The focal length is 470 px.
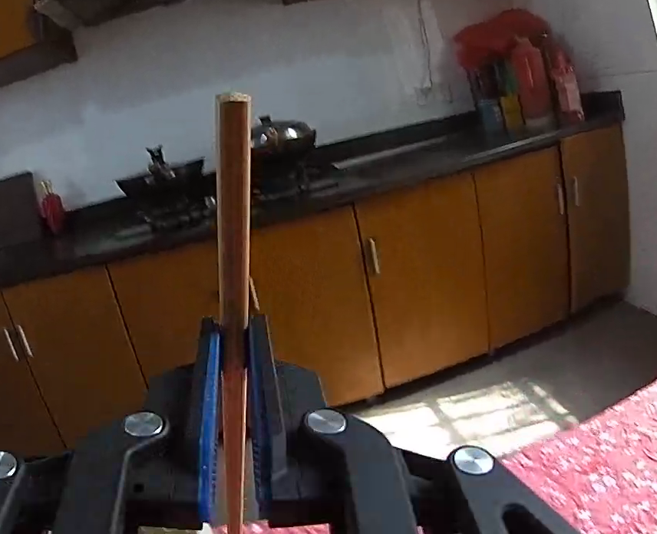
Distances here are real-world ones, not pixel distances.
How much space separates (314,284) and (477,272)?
0.563 metres

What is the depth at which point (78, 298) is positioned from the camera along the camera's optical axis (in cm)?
128.7

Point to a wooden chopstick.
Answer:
(233, 206)

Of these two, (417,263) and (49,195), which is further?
(49,195)

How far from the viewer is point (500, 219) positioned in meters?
1.516

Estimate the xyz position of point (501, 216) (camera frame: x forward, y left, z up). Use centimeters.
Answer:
(151.5, -58.7, 15.3)

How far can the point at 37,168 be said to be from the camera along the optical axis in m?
1.656

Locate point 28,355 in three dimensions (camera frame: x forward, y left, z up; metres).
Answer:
(1.297, 0.952, -0.318)

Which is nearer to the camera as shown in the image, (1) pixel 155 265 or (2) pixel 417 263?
(1) pixel 155 265

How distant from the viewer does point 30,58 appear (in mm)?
1336

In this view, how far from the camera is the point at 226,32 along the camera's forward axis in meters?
1.691

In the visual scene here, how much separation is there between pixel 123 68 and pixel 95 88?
0.141 metres

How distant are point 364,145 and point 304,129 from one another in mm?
462

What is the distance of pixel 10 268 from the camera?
4.302 ft

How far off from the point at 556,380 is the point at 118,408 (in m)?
1.477

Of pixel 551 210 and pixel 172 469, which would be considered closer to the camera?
pixel 172 469

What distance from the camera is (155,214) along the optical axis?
1499mm

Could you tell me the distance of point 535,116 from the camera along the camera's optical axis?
1695 mm
